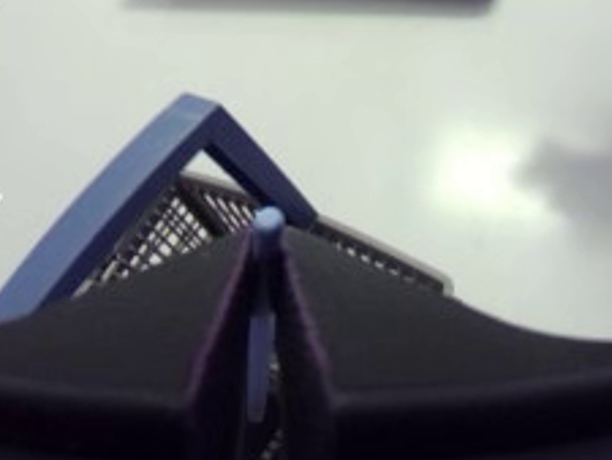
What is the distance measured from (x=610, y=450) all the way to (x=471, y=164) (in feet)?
1.152

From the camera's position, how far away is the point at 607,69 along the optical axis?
379mm

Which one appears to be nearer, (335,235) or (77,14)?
(335,235)

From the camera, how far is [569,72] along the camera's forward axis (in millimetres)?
389

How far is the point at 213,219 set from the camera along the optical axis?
313 millimetres

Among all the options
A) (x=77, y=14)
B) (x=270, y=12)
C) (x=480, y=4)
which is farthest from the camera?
(x=77, y=14)

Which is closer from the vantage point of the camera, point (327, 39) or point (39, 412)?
point (39, 412)

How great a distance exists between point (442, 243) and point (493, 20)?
18.5cm

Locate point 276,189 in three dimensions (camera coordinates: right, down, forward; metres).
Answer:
(-0.011, -0.015, 0.225)

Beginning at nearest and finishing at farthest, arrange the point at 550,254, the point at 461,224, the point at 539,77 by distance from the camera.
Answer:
1. the point at 550,254
2. the point at 461,224
3. the point at 539,77

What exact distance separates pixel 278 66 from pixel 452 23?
0.140 metres

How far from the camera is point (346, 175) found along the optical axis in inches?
16.02

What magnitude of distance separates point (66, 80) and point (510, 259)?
1.413 ft

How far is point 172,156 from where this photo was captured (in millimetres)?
174

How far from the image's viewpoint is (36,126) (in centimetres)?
52.8

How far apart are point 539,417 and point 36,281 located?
0.467ft

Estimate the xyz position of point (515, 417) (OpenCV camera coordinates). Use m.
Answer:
(0.016, 0.015, 0.044)

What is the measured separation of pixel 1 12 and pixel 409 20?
509mm

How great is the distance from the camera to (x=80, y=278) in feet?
0.522

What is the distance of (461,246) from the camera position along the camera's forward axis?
1.178ft

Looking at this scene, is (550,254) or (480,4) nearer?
(550,254)

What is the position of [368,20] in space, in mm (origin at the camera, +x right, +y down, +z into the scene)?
(51, -164, 466)

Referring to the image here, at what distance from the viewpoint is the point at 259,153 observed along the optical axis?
0.681 feet
